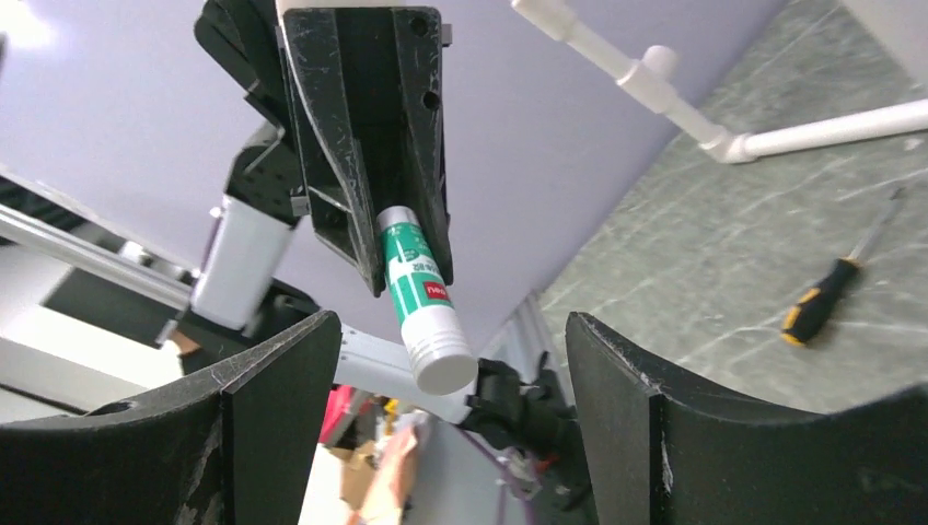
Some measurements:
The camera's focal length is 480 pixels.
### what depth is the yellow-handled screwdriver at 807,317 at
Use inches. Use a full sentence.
The distance between the lens and the yellow-handled screwdriver at 807,317 is 15.5 in.

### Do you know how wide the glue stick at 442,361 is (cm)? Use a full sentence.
In reality, the glue stick at 442,361 is 1.8 cm wide.

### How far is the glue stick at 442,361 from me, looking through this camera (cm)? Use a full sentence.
Along the camera's viewing axis, the glue stick at 442,361 is 14.0 cm out.

